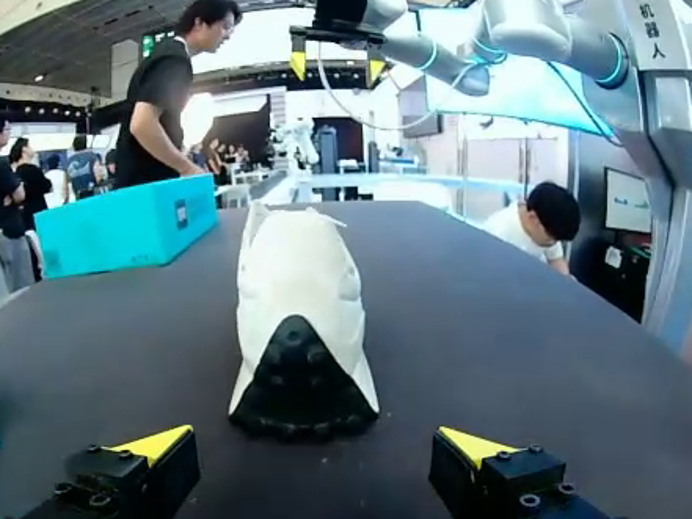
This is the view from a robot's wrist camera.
What's the camera's distance to pixel (484, 464)?
[A] 2.0 centimetres
[B] 6.7 centimetres
[C] 3.7 centimetres
[B] 6.7 centimetres
Who's closer to the camera, pixel (196, 196) or pixel (250, 290)?
[A] pixel (196, 196)
[B] pixel (250, 290)
[B] pixel (250, 290)
Find the distance between pixel (491, 242) and the camera.
[A] 111.1 centimetres
[B] 62.7 centimetres
[C] 19.9 centimetres
[D] 35.3 centimetres
[B] 62.7 centimetres
What distance is there between pixel (491, 242) and pixel (484, 464)?
[A] 103.0 centimetres
[B] 62.3 centimetres
[B] 62.3 centimetres
What is the distance between the camera and pixel (369, 113)?
[A] 615.7 centimetres
[B] 295.3 centimetres
[A] 615.7 centimetres
